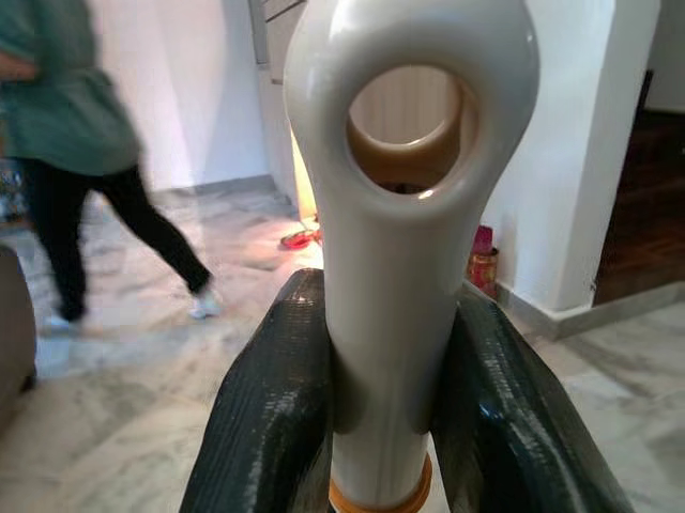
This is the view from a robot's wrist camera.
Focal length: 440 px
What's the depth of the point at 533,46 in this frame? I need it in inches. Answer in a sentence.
From the lens, the point at 533,46 is about 2.9 inches away.
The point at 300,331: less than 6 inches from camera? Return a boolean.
True
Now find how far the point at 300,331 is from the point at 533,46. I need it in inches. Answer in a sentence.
The estimated distance from the point at 300,331 to the point at 533,46 is 2.4 inches.
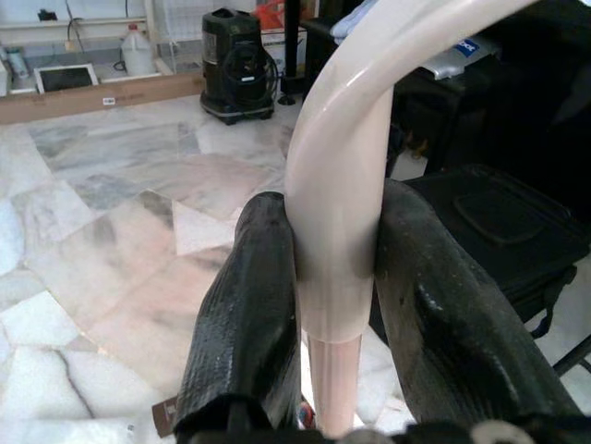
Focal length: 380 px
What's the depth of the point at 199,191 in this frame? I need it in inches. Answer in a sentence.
From the lens, the point at 199,191 is about 48.4 inches away.
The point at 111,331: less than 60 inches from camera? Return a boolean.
True
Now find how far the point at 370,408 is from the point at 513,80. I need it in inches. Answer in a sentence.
The estimated distance from the point at 370,408 to the point at 513,80 is 33.3 inches.
